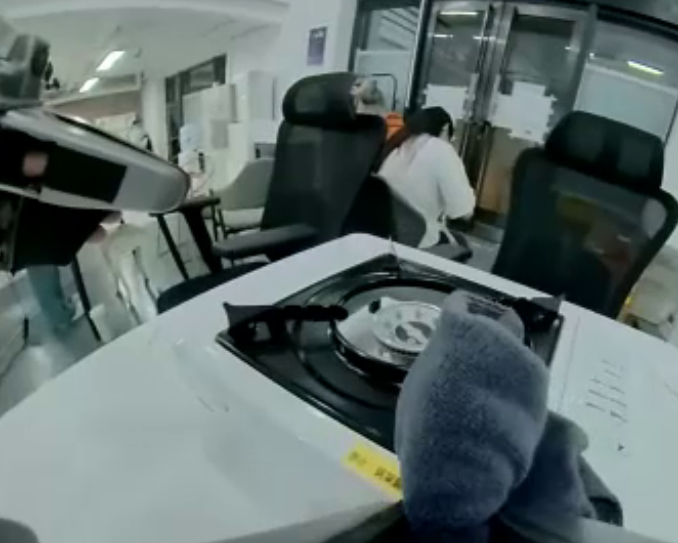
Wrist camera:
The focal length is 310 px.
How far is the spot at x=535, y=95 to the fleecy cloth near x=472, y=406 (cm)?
Best guess: 341.8 cm.
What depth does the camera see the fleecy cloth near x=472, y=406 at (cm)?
It's 7.3 cm away.
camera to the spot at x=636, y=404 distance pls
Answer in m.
0.214 m or so.
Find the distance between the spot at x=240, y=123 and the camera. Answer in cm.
I'd say 439.0 cm.
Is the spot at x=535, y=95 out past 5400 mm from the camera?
Nope
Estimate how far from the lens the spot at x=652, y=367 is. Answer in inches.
That's 10.3 in.
